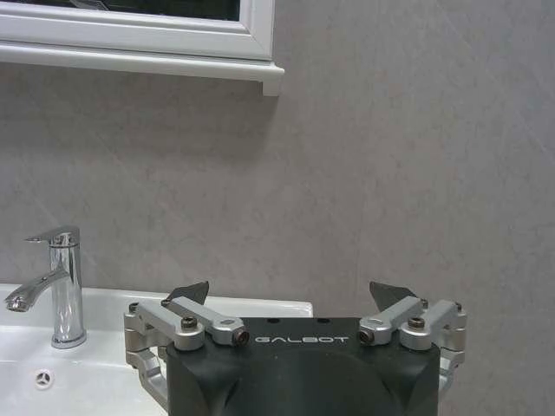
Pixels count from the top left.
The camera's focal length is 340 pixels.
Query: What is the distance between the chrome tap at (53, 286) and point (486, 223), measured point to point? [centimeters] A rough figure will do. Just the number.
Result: 75
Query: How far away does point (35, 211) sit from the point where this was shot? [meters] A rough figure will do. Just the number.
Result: 0.60
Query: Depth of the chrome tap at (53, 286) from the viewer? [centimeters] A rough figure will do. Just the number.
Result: 53
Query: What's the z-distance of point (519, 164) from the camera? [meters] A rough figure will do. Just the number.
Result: 0.62
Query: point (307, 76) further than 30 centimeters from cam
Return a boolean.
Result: True
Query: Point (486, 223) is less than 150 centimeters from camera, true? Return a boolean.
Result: True
